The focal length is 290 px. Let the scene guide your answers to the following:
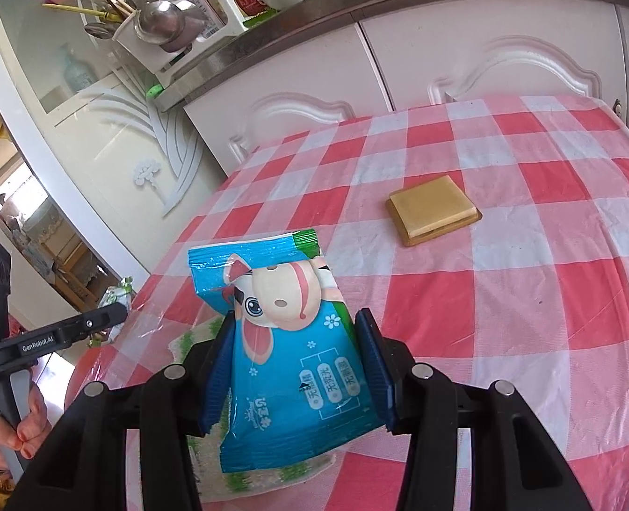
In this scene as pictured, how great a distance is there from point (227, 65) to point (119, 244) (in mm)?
390

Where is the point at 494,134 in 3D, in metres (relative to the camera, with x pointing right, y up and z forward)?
(0.192, 0.123, 0.239)

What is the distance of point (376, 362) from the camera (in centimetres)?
8.8

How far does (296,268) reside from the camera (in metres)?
0.139

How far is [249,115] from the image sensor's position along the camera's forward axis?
478 millimetres

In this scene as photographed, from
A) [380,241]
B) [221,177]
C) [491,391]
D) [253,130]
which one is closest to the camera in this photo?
[491,391]

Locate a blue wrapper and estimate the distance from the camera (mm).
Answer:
(289, 341), 111 mm

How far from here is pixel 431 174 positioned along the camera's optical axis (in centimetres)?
24.0

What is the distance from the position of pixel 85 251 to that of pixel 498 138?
8.975 feet

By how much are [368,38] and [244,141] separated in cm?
32.0

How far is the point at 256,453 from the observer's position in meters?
0.081

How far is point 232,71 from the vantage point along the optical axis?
407 millimetres

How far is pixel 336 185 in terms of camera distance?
294 mm

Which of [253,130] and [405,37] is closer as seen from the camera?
[405,37]

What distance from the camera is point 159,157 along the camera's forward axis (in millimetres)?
560

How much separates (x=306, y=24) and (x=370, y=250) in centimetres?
32.8

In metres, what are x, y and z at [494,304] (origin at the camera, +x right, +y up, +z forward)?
(0.103, -0.028, 0.139)

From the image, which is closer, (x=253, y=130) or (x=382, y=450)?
(x=382, y=450)
